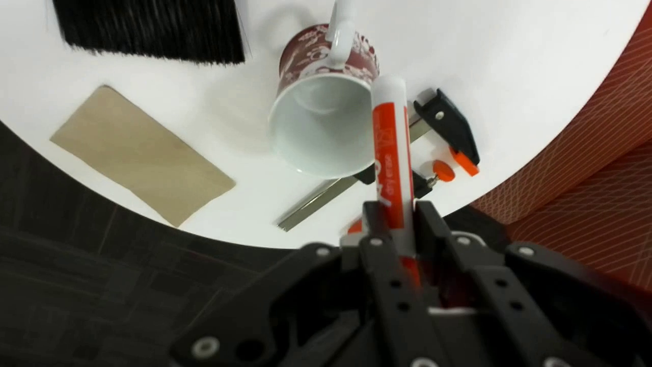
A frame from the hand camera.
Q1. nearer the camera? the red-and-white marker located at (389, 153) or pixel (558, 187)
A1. The red-and-white marker located at (389, 153)

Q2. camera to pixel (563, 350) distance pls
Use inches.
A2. 2.9 inches

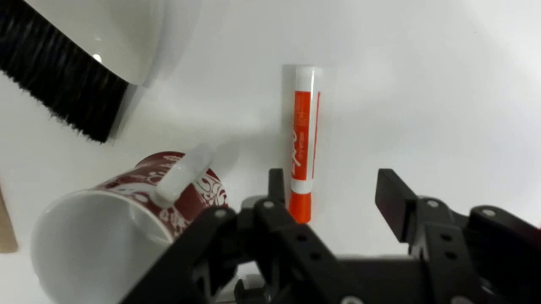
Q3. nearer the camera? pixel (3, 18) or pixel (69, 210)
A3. Pixel (69, 210)

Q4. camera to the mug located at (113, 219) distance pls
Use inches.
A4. 9.3 inches

